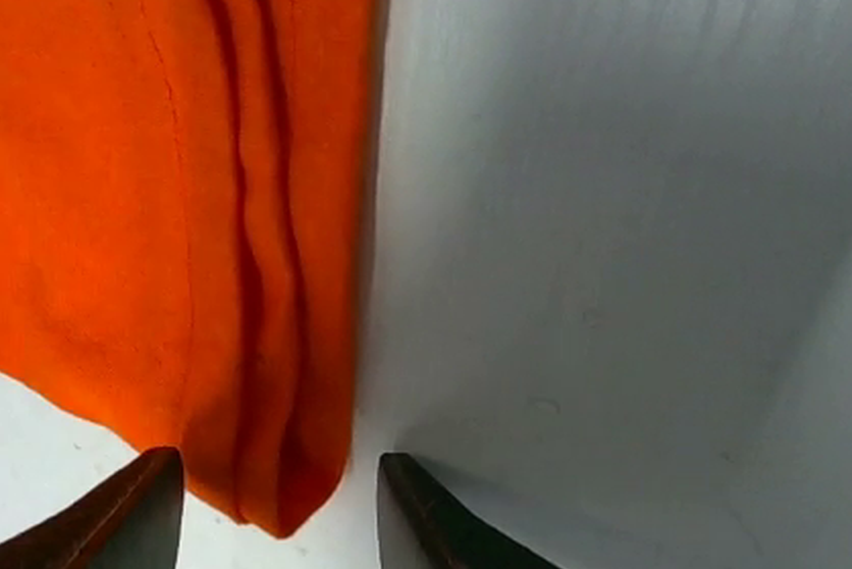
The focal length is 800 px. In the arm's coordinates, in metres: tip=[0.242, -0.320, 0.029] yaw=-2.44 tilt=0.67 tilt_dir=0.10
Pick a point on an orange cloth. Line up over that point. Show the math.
Orange cloth: pixel (43, 115)
Where the gripper would land: (280, 463)
Offset right in the picture ~ -0.056 m
Offset up in the picture ~ 0.056 m
Picture right, in the arm's axes = (cos(yaw), sin(yaw)) = (cos(-2.44), sin(-2.44)) = (-0.764, -0.645)
Picture up, in the arm's axes = (-sin(yaw), cos(yaw)) = (0.645, -0.764)
Move = offset right * picture right + offset up * picture up = -0.056 * (-0.764, -0.645) + 0.056 * (0.645, -0.764) = (0.079, -0.007) m
Goal = tip + move = (0.242, -0.320) + (0.079, -0.007) = (0.321, -0.327) m
Distance to move = sqrt(0.079**2 + (-0.007)**2) = 0.079 m
Lined up before the move (within 0.02 m)? 0.079 >= 0.02, so no
